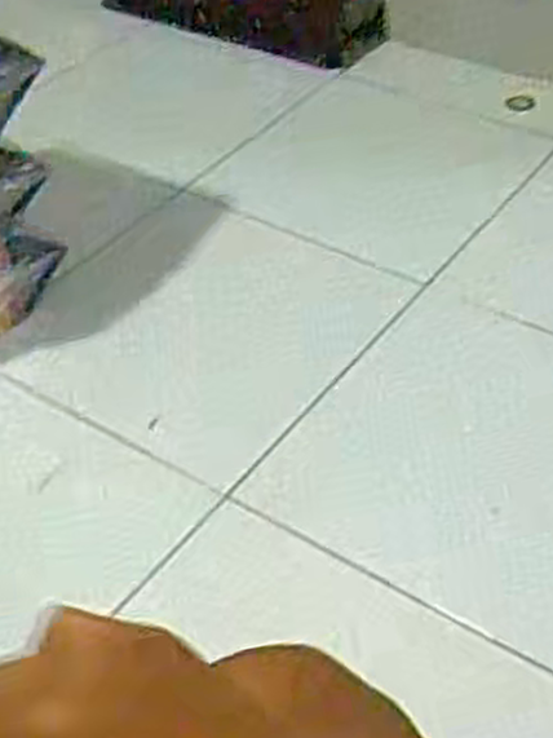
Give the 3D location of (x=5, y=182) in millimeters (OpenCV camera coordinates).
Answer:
(-286, -198, 1119)

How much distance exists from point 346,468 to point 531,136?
0.666 metres

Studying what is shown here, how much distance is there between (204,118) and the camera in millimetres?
1510

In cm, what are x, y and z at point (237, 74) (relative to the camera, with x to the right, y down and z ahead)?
(-5.8, -43.6, 153.6)

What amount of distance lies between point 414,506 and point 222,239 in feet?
1.525

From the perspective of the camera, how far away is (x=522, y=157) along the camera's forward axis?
1.512 meters

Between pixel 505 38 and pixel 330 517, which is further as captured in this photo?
pixel 505 38

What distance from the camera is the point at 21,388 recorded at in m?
1.161

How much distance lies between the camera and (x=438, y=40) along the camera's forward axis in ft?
5.775

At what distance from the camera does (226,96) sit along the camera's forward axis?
59.88 inches

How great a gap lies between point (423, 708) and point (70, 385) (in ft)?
1.665

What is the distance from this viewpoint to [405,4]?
177.2 cm

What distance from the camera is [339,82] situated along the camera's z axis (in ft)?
5.143

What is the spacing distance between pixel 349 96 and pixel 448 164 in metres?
0.183

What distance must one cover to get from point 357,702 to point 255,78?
117.7cm

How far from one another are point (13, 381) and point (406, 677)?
527mm

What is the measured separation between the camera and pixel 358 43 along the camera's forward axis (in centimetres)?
159.1

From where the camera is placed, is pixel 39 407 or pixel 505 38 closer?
pixel 39 407

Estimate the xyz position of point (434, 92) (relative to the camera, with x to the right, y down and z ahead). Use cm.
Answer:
(23.7, -41.4, 153.9)

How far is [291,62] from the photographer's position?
5.176ft
